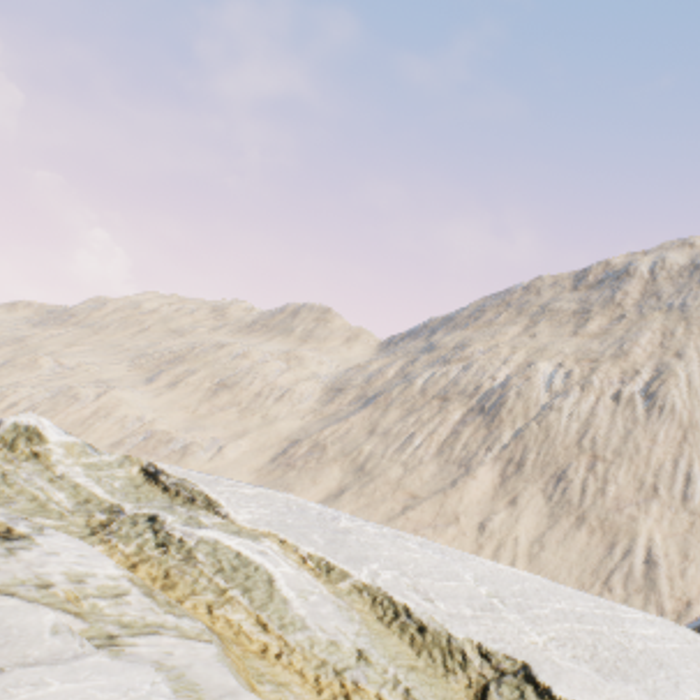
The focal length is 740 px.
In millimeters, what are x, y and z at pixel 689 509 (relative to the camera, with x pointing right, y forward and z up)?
(21688, 43621, -10378)

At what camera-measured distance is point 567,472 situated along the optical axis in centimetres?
4983

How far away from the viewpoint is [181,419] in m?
76.7

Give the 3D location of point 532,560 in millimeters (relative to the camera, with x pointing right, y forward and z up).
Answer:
(11058, 42588, -12815)

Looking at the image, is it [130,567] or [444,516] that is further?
[444,516]

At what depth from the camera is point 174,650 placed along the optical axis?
952 cm

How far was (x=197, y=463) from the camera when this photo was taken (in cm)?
6463

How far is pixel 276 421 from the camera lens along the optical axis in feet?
247

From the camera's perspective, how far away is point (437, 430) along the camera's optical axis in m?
60.9

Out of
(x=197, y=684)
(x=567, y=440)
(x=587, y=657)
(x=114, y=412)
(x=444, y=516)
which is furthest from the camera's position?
(x=114, y=412)

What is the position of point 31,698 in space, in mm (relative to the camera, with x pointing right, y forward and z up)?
(-2465, 6398, -2829)

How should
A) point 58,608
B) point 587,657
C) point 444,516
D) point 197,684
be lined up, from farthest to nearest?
point 444,516 → point 587,657 → point 58,608 → point 197,684

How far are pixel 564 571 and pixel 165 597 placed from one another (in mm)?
34884

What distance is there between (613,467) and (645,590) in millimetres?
12540

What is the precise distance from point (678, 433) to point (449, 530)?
1891cm

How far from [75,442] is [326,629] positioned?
21.4ft

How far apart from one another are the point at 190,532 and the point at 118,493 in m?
2.01

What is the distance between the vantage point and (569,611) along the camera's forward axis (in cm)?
1320

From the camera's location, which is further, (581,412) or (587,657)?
(581,412)

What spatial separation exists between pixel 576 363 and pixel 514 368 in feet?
20.2

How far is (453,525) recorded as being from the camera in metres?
47.2

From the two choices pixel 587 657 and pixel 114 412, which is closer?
pixel 587 657

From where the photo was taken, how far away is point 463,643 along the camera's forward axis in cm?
1146
